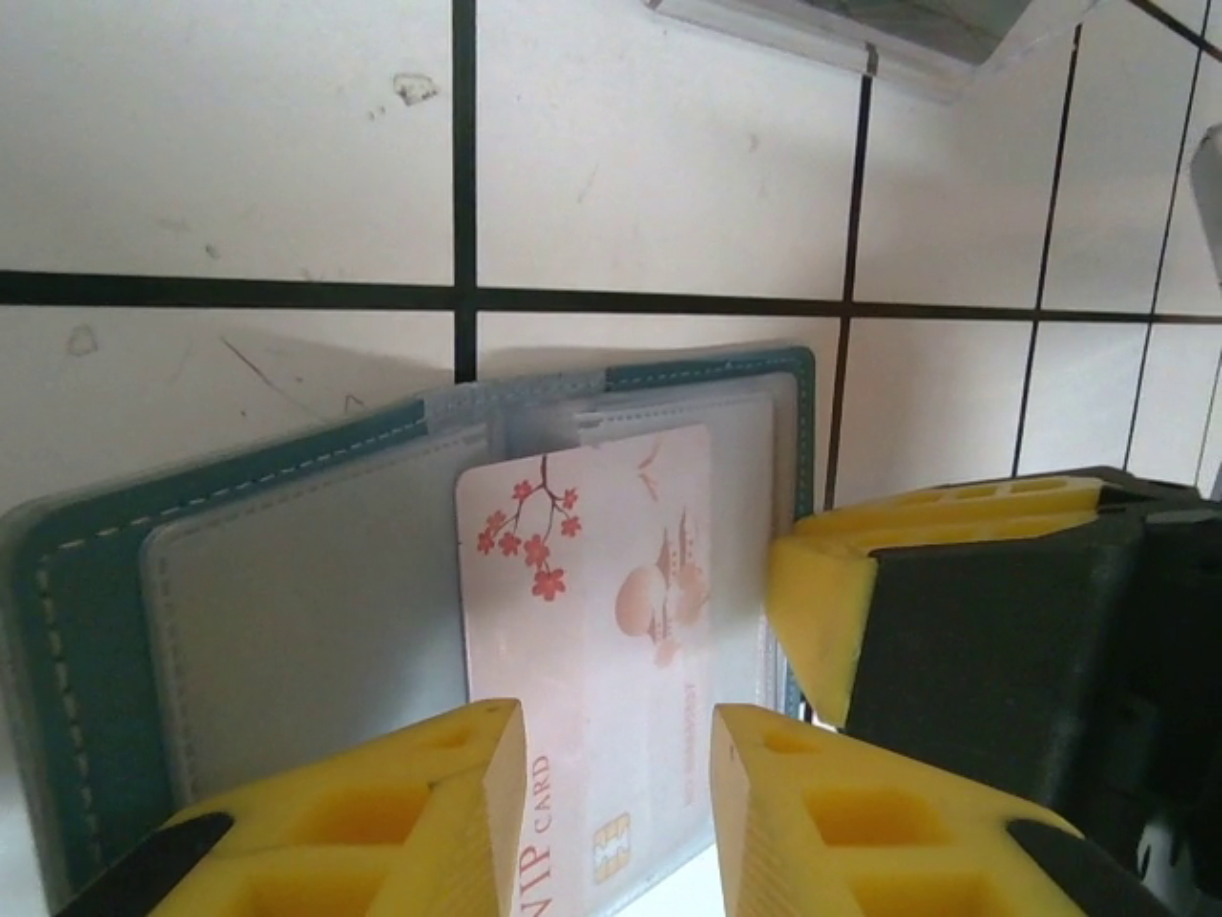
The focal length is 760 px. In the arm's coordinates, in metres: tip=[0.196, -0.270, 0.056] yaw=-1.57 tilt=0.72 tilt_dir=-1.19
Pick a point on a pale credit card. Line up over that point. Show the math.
Pale credit card: at (611, 574)
Spot straight below the gripper: (484, 644)
Error right in the image: about 0.026 m
Error up in the image: about 0.005 m
Image right, in the arm's axes = (cos(yaw), sin(yaw)) = (cos(-1.57), sin(-1.57)) = (0.001, -1.000)
Image up, in the arm's axes = (-sin(yaw), cos(yaw)) = (1.000, 0.001)
Move = error right * image right + error up * image up = 0.026 * (0.001, -1.000) + 0.005 * (1.000, 0.001) = (0.005, -0.026) m
Target = tip + move = (0.196, -0.270) + (0.005, -0.026) = (0.201, -0.296) m
Distance to move = sqrt(0.005^2 + (-0.026)^2) = 0.026 m
Already lined up (within 0.02 m)? 0.026 >= 0.02, so no
